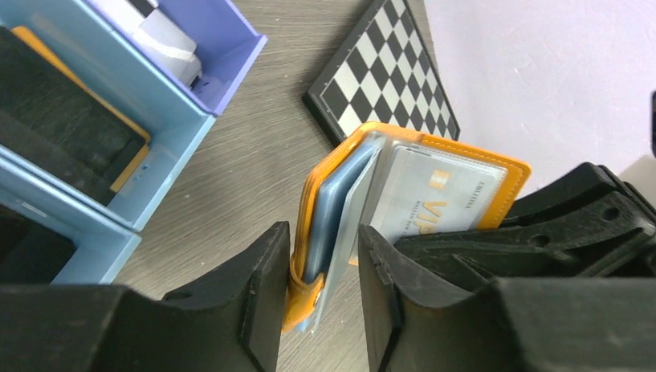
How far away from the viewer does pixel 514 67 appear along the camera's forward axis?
0.629 metres

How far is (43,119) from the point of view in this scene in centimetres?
17.9

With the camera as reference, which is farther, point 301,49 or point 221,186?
point 301,49

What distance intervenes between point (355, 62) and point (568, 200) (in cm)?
29.5

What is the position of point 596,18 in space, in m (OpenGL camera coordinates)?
(0.427, 0.267, -0.544)

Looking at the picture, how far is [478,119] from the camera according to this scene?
2.277ft

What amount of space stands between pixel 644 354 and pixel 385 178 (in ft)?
0.505

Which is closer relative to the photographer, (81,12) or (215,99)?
(81,12)

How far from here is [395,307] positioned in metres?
0.070

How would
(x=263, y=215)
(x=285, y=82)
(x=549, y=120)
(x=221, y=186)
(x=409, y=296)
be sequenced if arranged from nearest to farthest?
(x=409, y=296) < (x=221, y=186) < (x=263, y=215) < (x=285, y=82) < (x=549, y=120)

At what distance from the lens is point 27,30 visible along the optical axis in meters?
0.179

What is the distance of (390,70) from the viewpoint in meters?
0.483

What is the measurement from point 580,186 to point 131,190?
0.247 meters

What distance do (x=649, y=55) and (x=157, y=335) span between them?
0.739 m

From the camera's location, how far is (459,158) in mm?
172

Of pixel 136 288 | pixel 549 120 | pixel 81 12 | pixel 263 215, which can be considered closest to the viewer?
pixel 81 12

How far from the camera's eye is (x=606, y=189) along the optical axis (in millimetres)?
178

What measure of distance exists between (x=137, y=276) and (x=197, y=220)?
0.185 ft

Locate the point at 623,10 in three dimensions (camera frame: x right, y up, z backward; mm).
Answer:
(453, 268, -525)

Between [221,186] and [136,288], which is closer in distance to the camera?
[136,288]

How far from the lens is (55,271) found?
7.21 inches

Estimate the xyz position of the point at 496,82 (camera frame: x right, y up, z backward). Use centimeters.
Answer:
(32.1, 19.7, -65.3)

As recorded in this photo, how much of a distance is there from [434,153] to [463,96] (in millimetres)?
589
